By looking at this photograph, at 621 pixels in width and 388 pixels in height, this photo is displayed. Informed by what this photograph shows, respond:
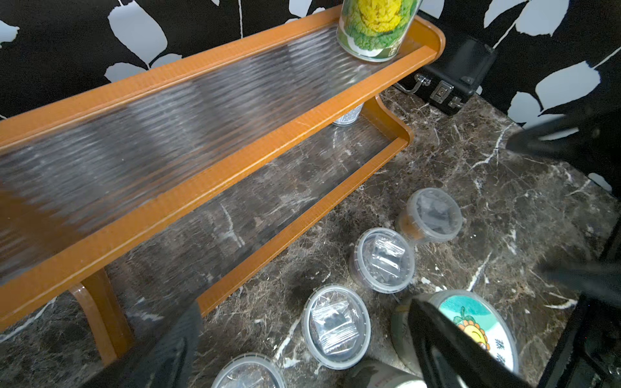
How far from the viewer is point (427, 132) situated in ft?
1.463

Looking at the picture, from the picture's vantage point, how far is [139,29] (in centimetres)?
38.1

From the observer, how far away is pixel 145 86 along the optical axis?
20.3 cm

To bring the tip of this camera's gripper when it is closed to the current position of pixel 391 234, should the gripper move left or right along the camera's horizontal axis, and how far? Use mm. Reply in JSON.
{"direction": "right", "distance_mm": 107}

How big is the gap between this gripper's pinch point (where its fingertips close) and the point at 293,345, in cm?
20.5

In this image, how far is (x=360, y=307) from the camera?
0.226 metres

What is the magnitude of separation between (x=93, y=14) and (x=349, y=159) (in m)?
0.459

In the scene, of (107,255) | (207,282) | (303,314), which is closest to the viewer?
(107,255)

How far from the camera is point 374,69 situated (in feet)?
0.853

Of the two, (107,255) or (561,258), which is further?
(561,258)

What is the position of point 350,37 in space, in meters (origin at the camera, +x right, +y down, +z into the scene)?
(0.053, -0.166, 0.255)

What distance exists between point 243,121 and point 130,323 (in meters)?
0.251

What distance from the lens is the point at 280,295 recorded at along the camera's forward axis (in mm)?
280

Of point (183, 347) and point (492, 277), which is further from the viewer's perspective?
point (492, 277)

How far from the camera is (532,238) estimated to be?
0.362 m

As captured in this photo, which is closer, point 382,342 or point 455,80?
point 382,342

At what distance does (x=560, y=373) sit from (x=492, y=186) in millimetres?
258

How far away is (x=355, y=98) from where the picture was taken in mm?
228

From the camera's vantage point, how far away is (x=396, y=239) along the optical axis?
26.7 cm

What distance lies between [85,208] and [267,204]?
20.7 cm

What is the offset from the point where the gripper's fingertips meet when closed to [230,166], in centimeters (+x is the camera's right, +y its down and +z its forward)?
(-6.0, -6.7, 8.0)

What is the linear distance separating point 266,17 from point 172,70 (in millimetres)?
388

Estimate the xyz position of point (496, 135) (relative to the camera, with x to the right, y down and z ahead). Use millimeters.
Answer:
(412, -105, 466)

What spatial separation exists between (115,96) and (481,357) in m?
0.285

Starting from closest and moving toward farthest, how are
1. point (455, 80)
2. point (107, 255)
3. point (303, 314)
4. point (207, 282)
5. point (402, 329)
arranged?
point (107, 255), point (303, 314), point (402, 329), point (207, 282), point (455, 80)

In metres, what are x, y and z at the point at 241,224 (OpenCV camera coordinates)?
(-0.092, 0.049, 0.315)

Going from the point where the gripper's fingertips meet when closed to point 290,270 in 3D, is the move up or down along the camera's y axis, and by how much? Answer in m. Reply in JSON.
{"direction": "down", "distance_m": 0.053}
